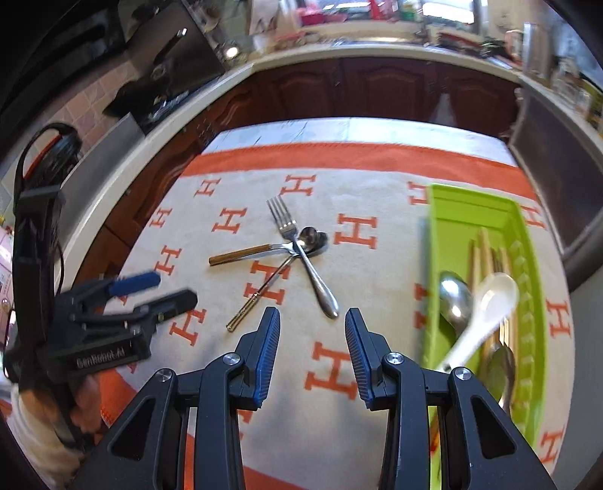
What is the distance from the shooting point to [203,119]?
540 mm

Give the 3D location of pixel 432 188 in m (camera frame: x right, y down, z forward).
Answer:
(0.127, -0.074, 0.210)

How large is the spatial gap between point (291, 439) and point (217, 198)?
34.1 cm

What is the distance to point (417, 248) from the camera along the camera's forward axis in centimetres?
22.5

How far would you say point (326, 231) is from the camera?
0.259 meters

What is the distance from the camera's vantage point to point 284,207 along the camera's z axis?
29.2 cm

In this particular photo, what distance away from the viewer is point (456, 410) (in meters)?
0.051

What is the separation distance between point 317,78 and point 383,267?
2.787ft

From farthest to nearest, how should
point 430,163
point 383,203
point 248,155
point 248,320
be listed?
1. point 248,155
2. point 430,163
3. point 383,203
4. point 248,320

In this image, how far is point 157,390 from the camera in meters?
0.056

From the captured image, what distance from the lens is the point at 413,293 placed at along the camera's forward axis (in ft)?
0.665

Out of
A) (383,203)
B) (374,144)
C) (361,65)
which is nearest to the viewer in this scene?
(383,203)

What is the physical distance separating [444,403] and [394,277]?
0.525ft

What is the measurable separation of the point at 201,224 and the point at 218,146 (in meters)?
0.254

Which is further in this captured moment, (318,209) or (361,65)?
(361,65)

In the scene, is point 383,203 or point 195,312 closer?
point 195,312

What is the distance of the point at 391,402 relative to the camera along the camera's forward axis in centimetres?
6.5

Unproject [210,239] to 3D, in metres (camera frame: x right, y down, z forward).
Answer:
(-0.137, -0.027, 0.293)

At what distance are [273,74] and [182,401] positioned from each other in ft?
3.371

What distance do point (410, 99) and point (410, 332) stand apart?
89.1cm

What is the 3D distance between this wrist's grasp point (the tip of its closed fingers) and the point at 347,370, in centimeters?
8.2

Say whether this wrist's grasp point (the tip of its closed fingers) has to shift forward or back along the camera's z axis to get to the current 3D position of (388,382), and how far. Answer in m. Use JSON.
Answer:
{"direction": "back", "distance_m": 0.059}

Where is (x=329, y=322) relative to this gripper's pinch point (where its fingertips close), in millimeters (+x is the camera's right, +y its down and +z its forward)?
(15, 21, 77)

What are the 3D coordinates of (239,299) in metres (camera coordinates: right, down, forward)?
(-0.077, 0.042, 0.236)

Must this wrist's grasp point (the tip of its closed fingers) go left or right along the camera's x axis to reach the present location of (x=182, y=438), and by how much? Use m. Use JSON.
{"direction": "left", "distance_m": 0.046}

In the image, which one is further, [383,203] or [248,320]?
[383,203]

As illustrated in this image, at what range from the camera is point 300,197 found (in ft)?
0.975
